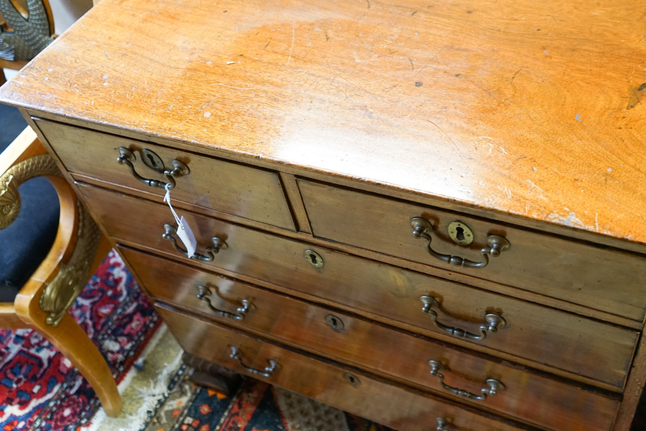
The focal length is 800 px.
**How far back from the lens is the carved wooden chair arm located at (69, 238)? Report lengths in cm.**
In this image, the depth of the carved wooden chair arm located at (69, 238) is roughly 134.1 centimeters.

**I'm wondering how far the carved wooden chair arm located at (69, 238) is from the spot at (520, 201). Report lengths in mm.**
distance from the spot at (520, 201) to the carved wooden chair arm located at (69, 238) is roughly 838 millimeters

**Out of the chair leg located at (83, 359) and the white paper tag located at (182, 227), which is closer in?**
Of the chair leg located at (83, 359) and the white paper tag located at (182, 227), the camera is closer to the white paper tag.

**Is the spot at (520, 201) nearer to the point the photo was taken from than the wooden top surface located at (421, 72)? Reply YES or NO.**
YES

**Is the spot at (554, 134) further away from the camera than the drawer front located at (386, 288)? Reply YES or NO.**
NO

